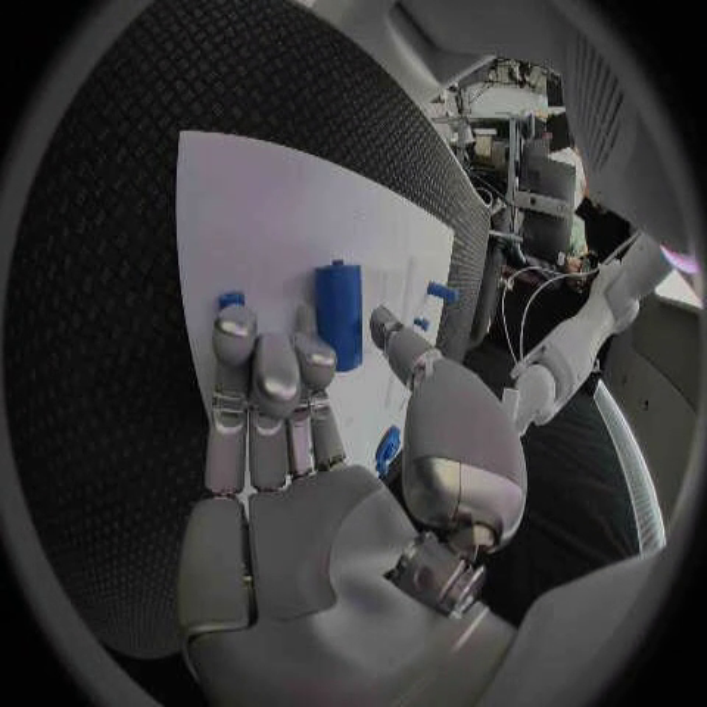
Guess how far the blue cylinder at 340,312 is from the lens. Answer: Looks like 5.1 inches.
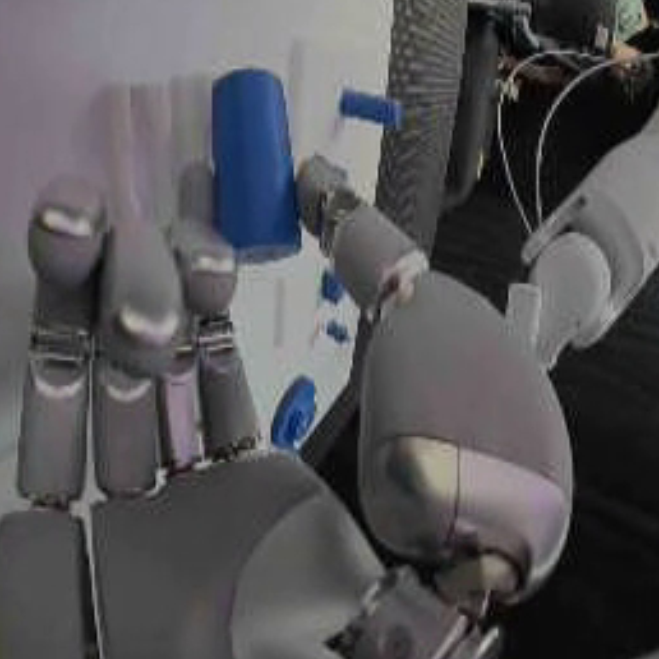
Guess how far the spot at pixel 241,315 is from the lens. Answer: Looks like 8.3 inches.
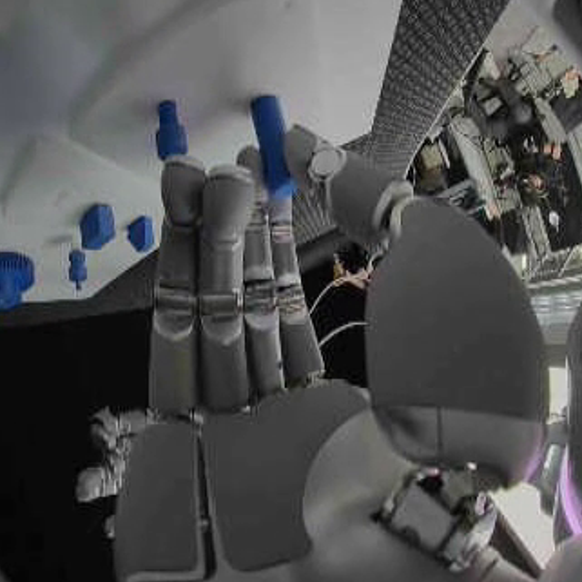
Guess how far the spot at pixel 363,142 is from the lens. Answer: Looks like 8.8 inches.
